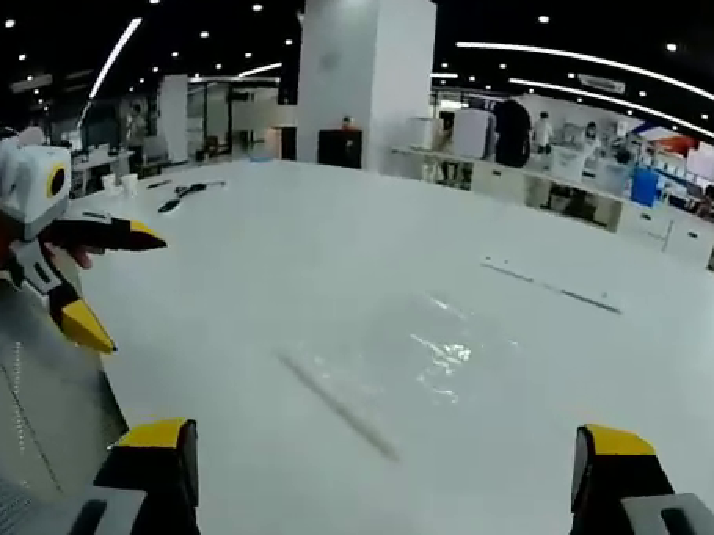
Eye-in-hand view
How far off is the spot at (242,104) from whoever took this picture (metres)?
~5.728 metres
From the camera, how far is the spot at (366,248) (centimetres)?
~62.5 centimetres
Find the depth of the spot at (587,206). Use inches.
~148.6 inches
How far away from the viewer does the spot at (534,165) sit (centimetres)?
~221.9 centimetres
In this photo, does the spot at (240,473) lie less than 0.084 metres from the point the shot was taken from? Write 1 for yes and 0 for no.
0
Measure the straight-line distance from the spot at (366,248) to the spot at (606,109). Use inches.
~271.6 inches
